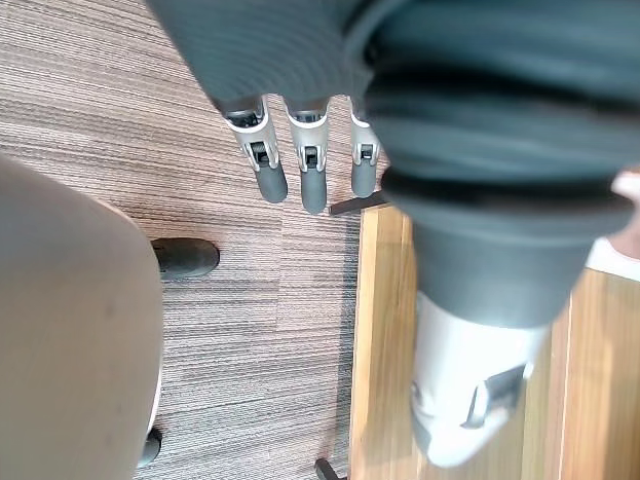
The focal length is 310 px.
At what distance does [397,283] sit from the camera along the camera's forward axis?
56.6 cm

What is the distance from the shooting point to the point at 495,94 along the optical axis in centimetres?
4.4

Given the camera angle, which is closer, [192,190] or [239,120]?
[239,120]

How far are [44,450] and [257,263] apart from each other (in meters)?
0.487

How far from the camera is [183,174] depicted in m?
0.524

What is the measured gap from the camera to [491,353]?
61 mm

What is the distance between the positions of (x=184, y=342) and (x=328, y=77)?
55.6cm

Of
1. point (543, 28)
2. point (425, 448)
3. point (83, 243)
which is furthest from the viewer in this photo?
point (83, 243)

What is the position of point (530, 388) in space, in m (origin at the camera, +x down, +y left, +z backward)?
(0.146, -0.207, -0.296)

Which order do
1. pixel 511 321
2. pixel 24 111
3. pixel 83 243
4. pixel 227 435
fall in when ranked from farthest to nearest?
pixel 227 435 → pixel 24 111 → pixel 83 243 → pixel 511 321

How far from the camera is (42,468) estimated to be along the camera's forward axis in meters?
0.089

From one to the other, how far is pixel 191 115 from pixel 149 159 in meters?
0.101

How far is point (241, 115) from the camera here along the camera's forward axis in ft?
0.349

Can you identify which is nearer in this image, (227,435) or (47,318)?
(47,318)

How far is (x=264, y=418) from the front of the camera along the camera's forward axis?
58.3cm

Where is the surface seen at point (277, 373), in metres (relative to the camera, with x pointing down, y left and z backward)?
(0.259, 0.082, -0.594)

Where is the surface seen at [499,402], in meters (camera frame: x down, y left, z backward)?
(0.035, -0.038, -0.064)

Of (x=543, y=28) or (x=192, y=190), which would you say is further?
(x=192, y=190)

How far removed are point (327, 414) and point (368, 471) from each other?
12.8cm

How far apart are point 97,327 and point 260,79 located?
11.1 cm

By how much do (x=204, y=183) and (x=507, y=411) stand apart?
21.46 inches

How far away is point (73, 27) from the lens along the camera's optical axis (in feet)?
1.524

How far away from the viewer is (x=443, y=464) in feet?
0.258
